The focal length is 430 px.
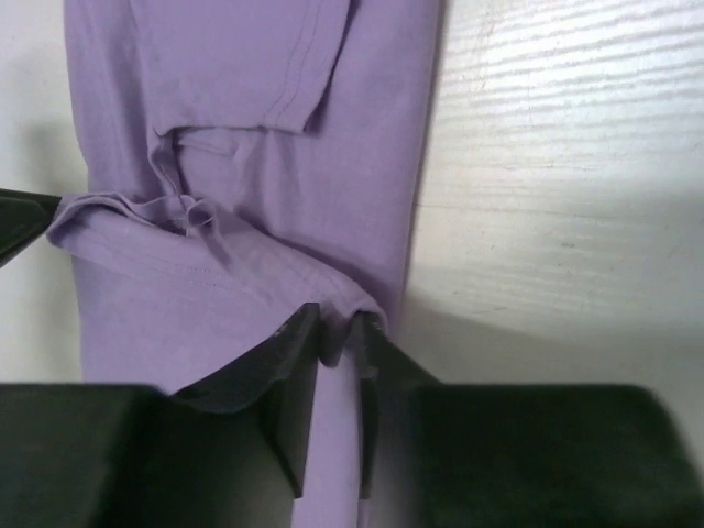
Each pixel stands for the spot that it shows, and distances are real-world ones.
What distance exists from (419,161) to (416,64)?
3.2 centimetres

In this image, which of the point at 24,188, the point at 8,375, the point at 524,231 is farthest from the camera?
the point at 8,375

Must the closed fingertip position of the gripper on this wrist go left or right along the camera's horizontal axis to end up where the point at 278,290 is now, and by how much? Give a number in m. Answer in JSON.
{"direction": "left", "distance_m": 0.026}

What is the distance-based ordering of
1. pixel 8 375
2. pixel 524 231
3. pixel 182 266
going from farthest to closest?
pixel 8 375 > pixel 182 266 > pixel 524 231

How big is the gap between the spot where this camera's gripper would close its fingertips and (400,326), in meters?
0.037

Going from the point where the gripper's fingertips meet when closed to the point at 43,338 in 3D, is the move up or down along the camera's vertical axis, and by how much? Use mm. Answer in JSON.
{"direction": "down", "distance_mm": 52}

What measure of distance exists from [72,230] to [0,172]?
0.213 m

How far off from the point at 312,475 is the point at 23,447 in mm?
191

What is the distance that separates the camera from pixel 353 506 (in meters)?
0.194

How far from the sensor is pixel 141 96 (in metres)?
0.234

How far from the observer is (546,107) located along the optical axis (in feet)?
0.421

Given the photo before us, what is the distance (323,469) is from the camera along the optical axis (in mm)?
199

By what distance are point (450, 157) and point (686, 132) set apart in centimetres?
6.5

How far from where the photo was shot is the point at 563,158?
12.9 centimetres

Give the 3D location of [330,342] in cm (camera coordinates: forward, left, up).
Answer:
(15.6, 0.8, -2.6)

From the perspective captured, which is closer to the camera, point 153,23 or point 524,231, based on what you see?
point 524,231

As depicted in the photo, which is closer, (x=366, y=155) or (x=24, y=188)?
(x=366, y=155)

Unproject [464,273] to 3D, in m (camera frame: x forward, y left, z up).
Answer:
(0.154, -0.040, -0.001)

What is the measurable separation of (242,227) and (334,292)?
0.065 metres

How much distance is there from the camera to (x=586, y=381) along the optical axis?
5.42 inches

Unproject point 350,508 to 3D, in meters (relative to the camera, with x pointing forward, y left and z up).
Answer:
(0.195, 0.001, -0.109)

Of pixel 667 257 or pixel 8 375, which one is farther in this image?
pixel 8 375

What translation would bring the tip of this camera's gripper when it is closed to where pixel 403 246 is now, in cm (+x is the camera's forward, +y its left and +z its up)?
(1.3, -2.5, 2.5)

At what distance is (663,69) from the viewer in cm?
11.1

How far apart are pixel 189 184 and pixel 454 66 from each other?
0.150 meters

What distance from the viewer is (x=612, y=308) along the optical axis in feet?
0.424

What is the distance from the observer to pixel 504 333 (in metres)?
0.150
